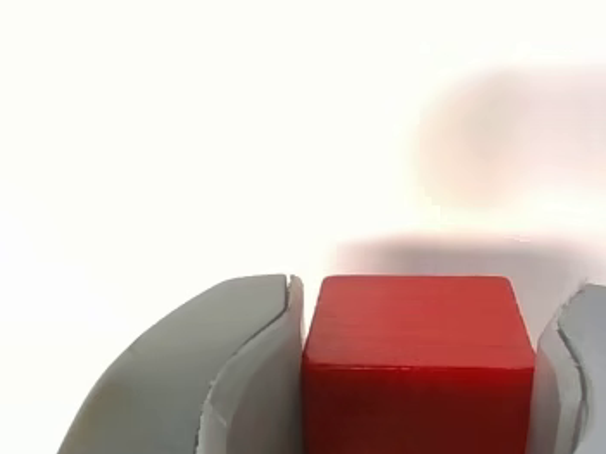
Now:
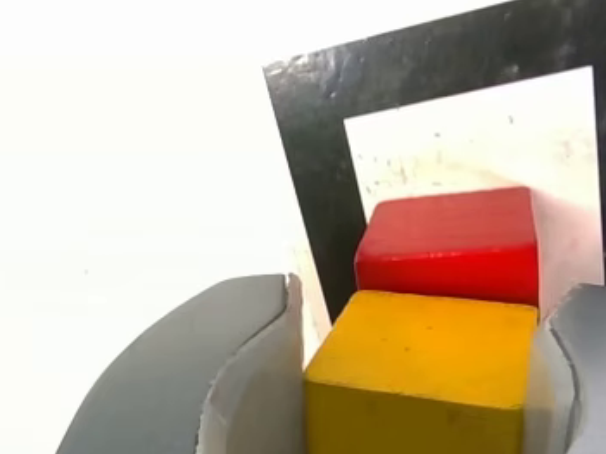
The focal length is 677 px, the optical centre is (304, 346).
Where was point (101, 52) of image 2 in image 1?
[39, 429]
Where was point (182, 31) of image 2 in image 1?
hidden
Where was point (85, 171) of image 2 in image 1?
out of view
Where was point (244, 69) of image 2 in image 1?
out of view
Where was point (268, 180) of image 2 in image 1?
out of view
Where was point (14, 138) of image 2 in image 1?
out of view
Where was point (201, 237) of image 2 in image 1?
out of view
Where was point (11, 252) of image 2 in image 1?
out of view
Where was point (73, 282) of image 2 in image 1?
out of view
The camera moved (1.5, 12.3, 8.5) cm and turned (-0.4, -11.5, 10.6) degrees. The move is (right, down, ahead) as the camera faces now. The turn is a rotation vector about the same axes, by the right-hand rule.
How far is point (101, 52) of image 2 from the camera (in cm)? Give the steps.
Match in image 1: (39, 429)
Lens distortion: small
Corrected for the turn = (39, 429) rotated by (0.4, 11.5, -10.6) degrees = (203, 453)
Shift in y = 453 − 52 = 401 px
Pixels from centre = 453 − 346 = 107 px
Depth = (focal length × move down − pixels from centre × move ahead) ÷ shift = (677 × 12.3 − 107 × 8.5) ÷ 401 = (8327.1 − 909.5) ÷ 401 = 7417.6 ÷ 401 = 18.5 cm
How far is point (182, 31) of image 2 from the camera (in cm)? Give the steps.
Match in image 1: hidden, so can't triangulate
Depth ≈ 17.6 cm
